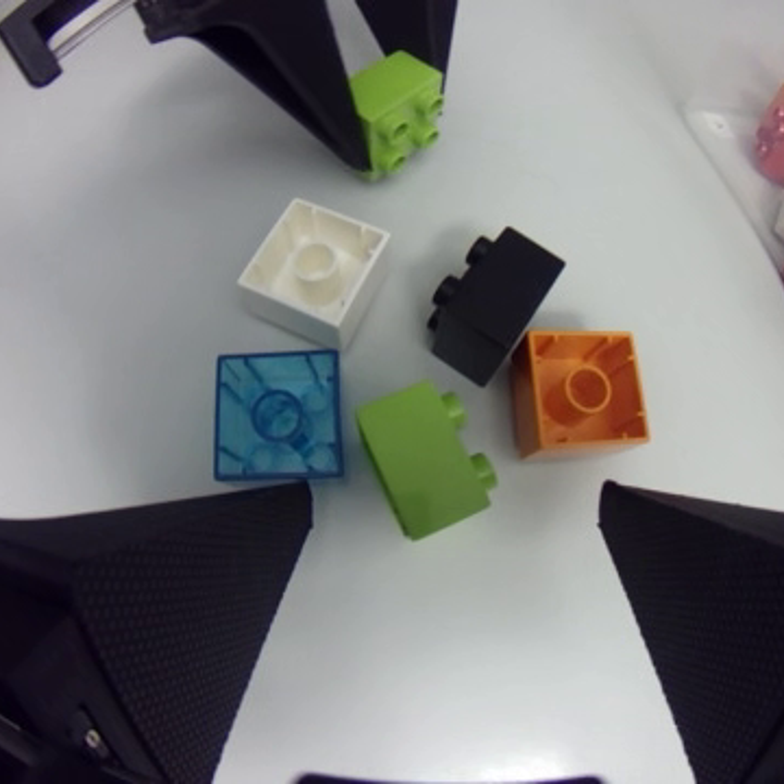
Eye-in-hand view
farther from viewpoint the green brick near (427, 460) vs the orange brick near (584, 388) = The orange brick.
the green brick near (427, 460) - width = 2 cm.
